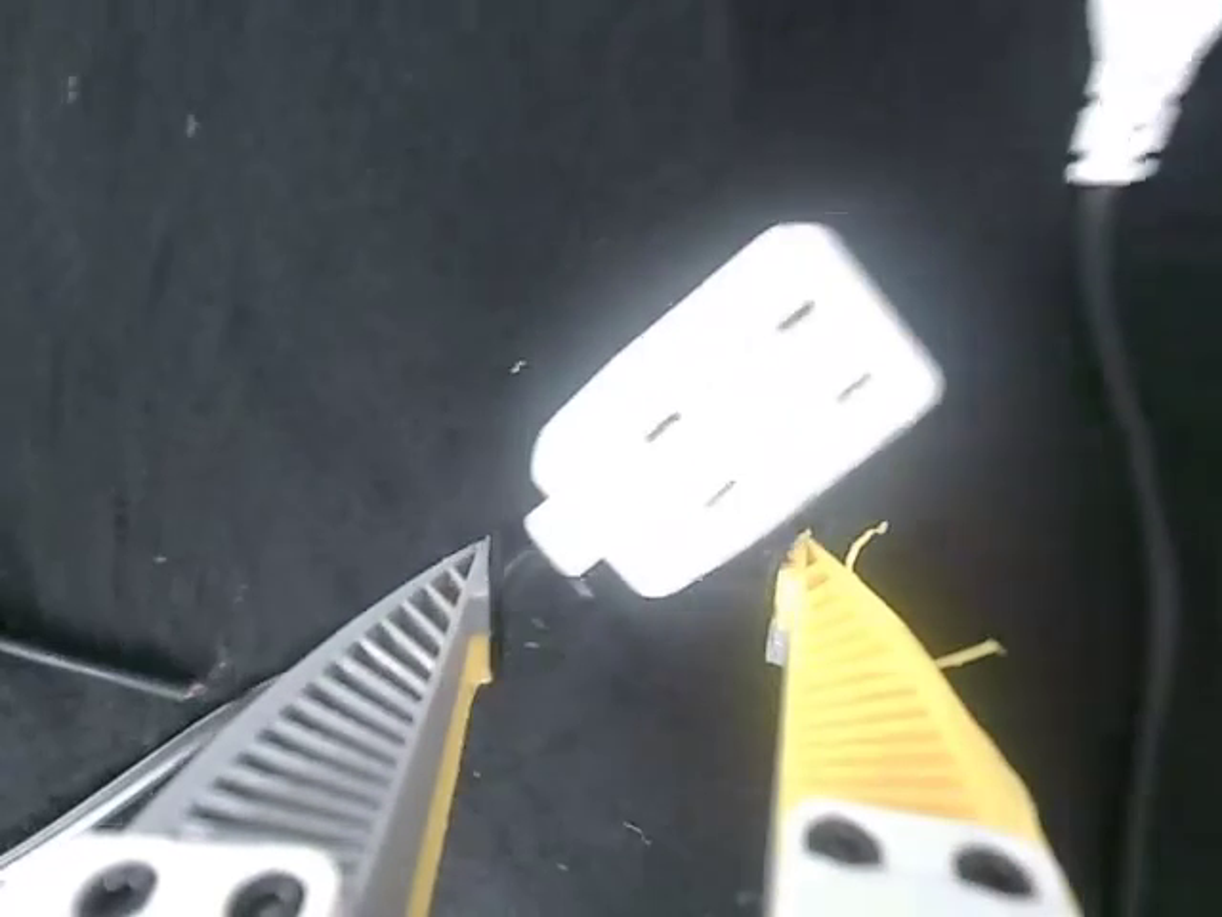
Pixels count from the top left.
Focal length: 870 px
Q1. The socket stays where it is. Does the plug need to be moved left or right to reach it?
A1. Left

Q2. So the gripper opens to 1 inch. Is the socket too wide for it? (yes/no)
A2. Yes

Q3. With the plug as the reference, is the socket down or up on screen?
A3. Down

